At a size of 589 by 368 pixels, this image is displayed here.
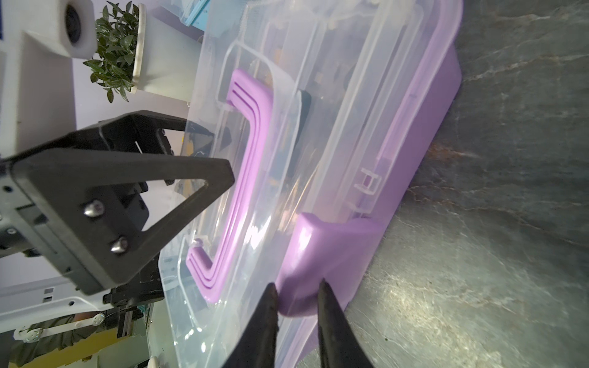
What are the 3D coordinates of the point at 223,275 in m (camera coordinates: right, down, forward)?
(-0.047, 0.059, 0.137)

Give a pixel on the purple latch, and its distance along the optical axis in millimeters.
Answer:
(325, 251), 89 millimeters

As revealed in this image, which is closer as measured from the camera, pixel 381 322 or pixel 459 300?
pixel 459 300

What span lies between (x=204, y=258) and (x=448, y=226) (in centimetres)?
17.4

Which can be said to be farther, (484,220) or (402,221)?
(402,221)

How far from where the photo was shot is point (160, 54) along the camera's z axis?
0.40 metres

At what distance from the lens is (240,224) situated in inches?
4.85

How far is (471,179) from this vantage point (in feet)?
0.43

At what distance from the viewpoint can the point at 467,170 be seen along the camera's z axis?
135 millimetres

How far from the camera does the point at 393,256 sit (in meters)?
0.16

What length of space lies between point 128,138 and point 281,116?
0.13 m

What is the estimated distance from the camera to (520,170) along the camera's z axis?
11.8cm

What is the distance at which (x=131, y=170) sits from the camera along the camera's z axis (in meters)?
0.10

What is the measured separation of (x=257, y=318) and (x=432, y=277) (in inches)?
5.18

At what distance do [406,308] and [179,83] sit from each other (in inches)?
20.82

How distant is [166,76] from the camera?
427 mm

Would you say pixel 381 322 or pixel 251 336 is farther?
pixel 381 322

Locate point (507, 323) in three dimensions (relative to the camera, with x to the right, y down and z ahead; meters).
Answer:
(0.122, 0.077, 0.118)
